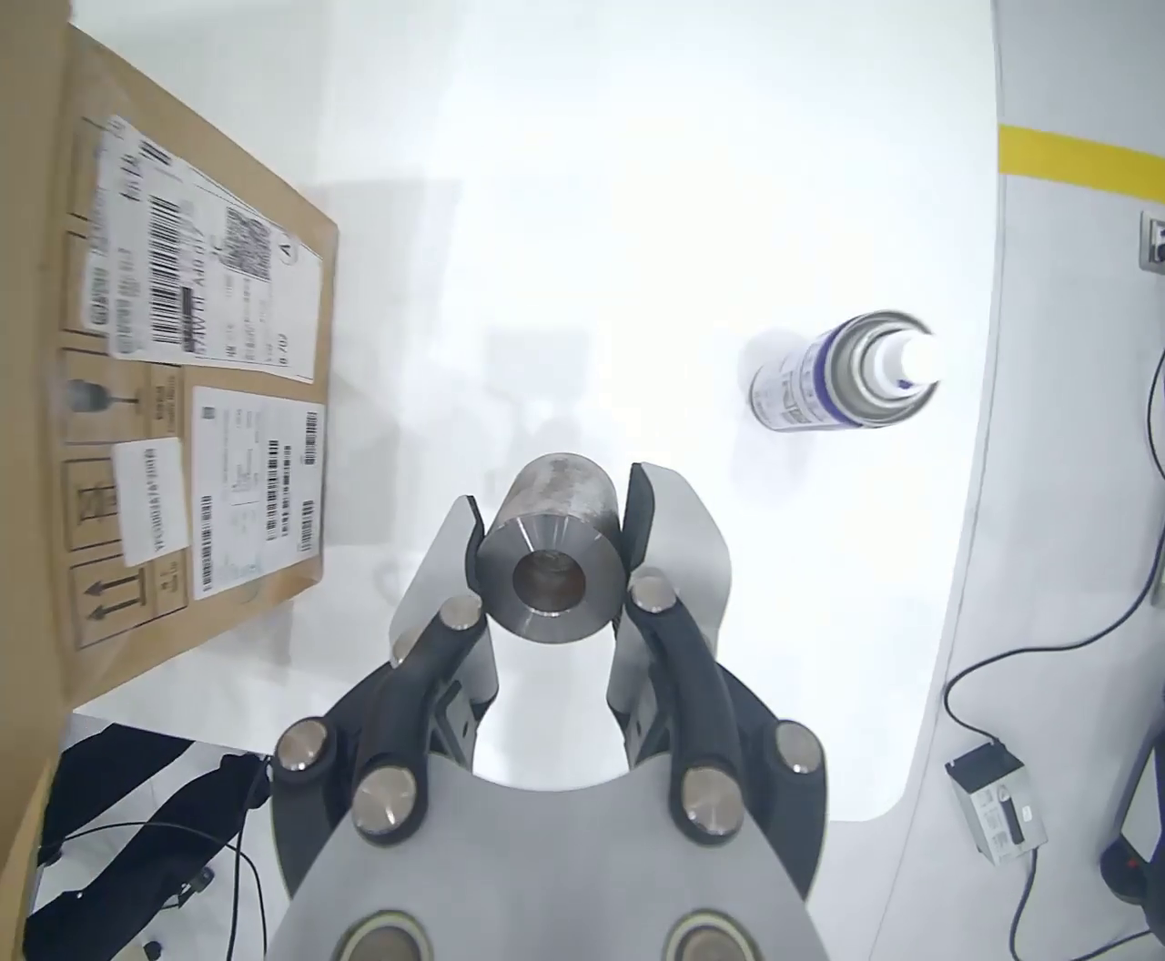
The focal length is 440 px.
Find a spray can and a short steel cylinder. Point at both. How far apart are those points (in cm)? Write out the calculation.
Spray can: pixel (824, 384), depth ≈ 17.6 cm
Short steel cylinder: pixel (552, 568), depth ≈ 10.9 cm
Gap across the image ≈ 12.6 cm
Depth gap = 17.6 − 10.9 = 6.7 cm
Total distance = √(gap across the image² + depth gap²) = √(12.6² + 6.7²) = 14.3 cm
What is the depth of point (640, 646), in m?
0.08
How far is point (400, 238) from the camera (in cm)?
26.6
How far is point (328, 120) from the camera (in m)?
0.26
